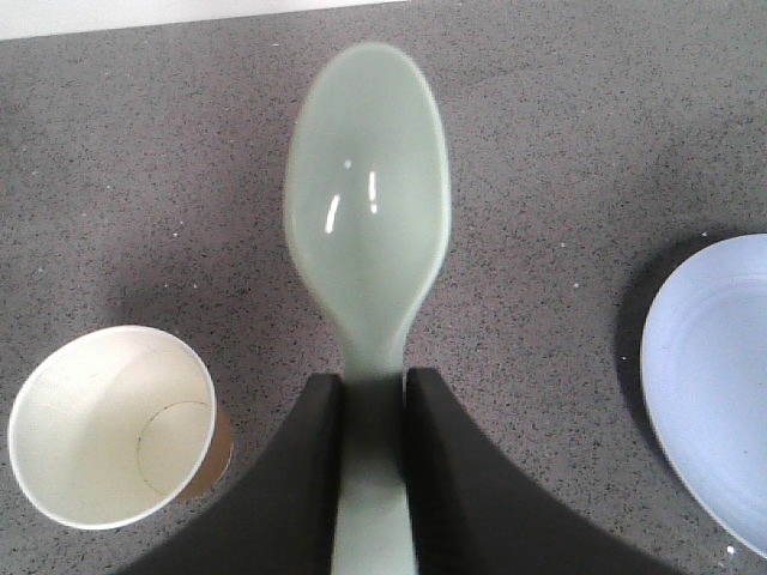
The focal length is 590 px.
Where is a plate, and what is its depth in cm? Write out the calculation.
Pixel: (704, 338)
Edges: (704, 249), (704, 507)
Size in the image = 507 - 249 = 258 px
Actual size ≈ 17.0 cm
Depth = focal length · actual size / size in the image = 590 · 17.0 / 258 = 38.9 cm
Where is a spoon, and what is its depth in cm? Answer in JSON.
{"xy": [366, 180], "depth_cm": 12.6}
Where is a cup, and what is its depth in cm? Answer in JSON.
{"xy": [121, 434], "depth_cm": 35.4}
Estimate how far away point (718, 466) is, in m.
0.377
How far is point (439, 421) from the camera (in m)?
0.094
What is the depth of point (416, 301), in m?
0.124
